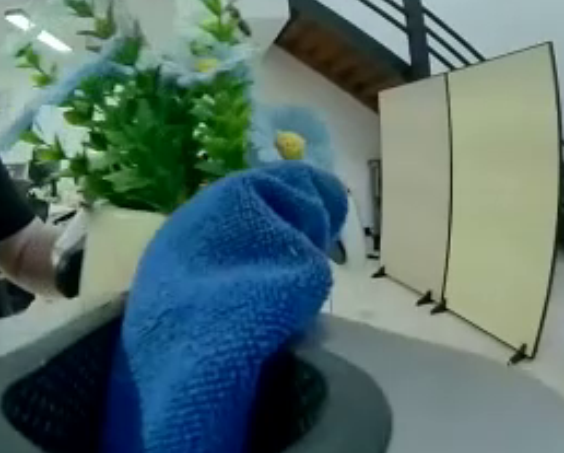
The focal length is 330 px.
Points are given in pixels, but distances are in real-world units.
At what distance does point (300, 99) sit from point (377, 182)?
1.58 m

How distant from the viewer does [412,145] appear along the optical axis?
292.6 centimetres

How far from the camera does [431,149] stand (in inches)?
106.82

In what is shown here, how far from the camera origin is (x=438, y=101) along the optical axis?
2.52 meters

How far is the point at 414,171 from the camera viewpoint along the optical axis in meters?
2.96

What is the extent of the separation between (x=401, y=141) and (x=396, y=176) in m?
0.33

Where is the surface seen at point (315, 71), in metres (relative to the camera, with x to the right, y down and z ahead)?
(0.547, -2.047, 4.238)

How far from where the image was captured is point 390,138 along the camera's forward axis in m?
3.20

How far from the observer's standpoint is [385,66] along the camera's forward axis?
338.4cm

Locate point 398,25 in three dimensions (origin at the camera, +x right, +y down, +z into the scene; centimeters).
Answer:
(139.7, -205.0, 321.9)

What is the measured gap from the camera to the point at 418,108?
2750 millimetres

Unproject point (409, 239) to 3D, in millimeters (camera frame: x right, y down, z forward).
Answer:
(1157, 144, 3140)

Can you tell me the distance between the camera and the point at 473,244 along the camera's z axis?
2.46m

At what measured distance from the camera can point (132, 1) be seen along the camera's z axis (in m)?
1.99

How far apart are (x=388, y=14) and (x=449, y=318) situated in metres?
2.91
